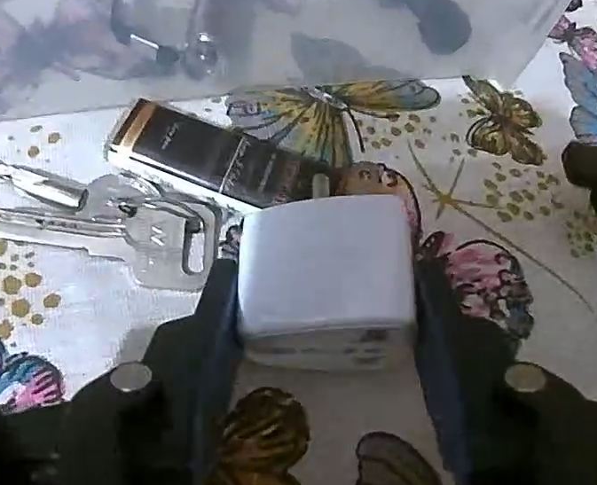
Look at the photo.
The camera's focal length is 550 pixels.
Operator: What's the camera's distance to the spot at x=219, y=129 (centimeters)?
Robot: 15.0 cm
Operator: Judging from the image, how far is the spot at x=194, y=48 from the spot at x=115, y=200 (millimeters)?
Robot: 48 mm
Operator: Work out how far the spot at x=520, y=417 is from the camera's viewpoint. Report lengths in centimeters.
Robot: 7.4 cm
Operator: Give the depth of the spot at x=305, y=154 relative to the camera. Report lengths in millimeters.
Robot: 163 mm
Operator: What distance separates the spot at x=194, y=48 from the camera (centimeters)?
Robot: 14.5 cm
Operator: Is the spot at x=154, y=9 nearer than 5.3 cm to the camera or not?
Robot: Nope
